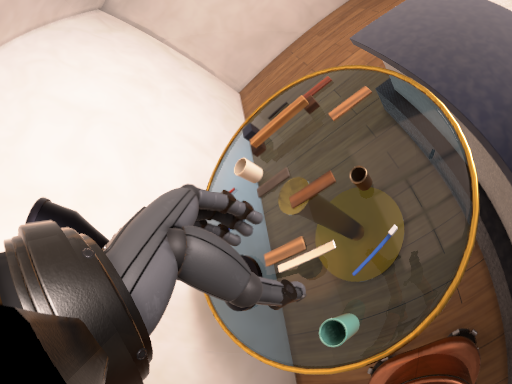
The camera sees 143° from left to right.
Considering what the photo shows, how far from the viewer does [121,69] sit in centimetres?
127.3

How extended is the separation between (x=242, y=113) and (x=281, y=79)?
0.69 metres

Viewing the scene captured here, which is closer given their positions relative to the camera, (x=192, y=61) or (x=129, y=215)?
(x=129, y=215)

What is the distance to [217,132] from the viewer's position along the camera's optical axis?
6.111ft

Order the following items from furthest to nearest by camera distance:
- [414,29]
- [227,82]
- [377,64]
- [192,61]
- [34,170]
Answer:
[227,82]
[192,61]
[377,64]
[34,170]
[414,29]

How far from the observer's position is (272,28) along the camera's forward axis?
2266mm

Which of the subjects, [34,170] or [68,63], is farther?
[68,63]

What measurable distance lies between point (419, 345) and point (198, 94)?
8.914 ft

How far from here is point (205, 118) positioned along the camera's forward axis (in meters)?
1.84

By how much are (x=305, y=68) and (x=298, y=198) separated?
2072 millimetres

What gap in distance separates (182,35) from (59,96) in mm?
2135

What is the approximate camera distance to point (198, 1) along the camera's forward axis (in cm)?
179.3

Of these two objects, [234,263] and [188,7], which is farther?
[188,7]

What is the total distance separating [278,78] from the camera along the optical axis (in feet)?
7.71

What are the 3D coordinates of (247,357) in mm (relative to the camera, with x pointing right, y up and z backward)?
(-45, -874, -840)

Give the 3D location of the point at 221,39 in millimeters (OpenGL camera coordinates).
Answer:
(-486, 2148, -2314)

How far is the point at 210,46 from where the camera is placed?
2372mm

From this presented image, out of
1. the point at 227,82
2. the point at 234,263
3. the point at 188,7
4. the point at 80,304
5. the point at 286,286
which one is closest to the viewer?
the point at 80,304

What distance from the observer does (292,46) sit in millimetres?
2438

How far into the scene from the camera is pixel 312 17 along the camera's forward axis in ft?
7.02

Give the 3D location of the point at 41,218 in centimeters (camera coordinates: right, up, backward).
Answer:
(-40.2, -5.0, -23.2)

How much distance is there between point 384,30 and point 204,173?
1.40m

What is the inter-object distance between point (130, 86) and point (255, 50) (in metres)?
2.02
